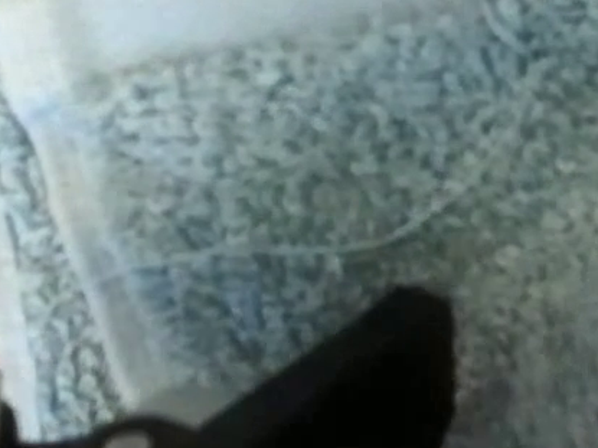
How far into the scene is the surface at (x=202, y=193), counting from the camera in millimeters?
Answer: 145
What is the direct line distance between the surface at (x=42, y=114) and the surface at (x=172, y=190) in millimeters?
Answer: 19
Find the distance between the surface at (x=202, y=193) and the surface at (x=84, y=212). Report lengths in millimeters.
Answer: 15
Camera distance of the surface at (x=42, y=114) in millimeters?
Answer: 143
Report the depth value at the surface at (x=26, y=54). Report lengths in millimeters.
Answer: 140
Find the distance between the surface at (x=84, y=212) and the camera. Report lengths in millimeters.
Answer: 147
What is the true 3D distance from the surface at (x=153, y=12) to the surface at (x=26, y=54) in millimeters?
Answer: 16
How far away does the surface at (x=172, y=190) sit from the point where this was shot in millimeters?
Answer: 145
